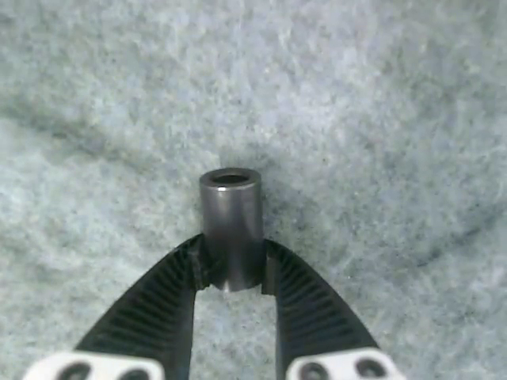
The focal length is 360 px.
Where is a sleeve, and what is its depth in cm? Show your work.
Pixel: (230, 222)
Edge pixels: (229, 167), (237, 291)
Span in pixels = √((237 - 229)² + (291 - 167)²) = 124 px
Physical span ≈ 3.8 cm
Depth = focal length × physical span / span in pixels = 360 × 3.8 / 124 = 11.0 cm
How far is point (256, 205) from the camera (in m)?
0.105
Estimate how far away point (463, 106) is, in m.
0.116
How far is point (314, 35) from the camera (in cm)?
10.7
